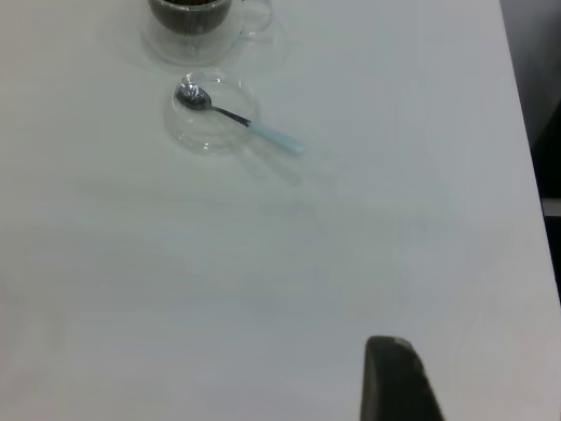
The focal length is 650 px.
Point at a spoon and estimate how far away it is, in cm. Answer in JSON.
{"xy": [191, 95], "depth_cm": 59.4}
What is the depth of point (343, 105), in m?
0.60
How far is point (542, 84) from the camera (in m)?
0.93
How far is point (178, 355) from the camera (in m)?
0.47
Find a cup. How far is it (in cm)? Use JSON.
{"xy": [187, 35], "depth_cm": 59.6}
